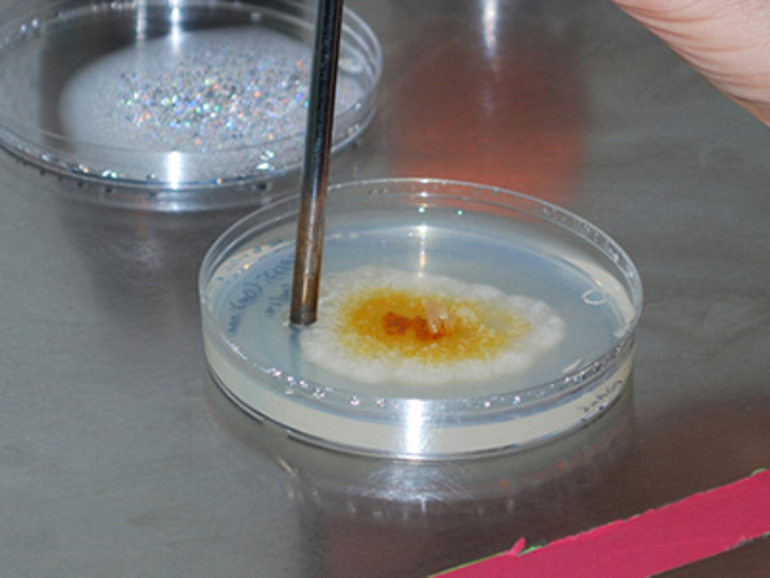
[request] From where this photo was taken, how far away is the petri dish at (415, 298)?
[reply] 54.4 cm
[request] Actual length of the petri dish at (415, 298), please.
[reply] 8.6 cm
